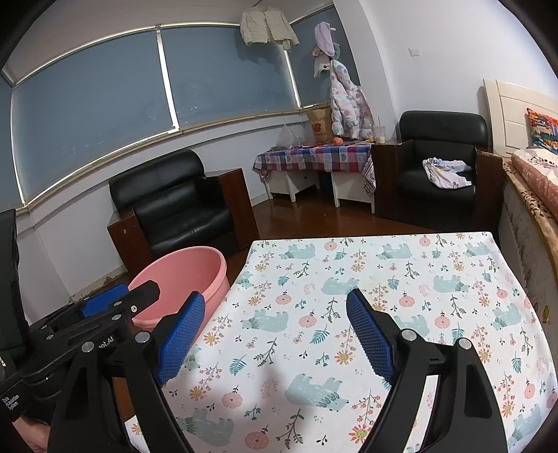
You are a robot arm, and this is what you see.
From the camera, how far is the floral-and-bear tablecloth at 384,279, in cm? 29.1 cm.
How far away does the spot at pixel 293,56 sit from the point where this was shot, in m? 1.965 m.
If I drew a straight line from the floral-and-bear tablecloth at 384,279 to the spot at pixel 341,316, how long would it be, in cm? 9.4 cm.
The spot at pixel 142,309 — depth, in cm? 13.6 cm.
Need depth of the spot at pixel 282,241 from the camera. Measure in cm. 43.5 cm.
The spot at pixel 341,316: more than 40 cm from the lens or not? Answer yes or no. No.
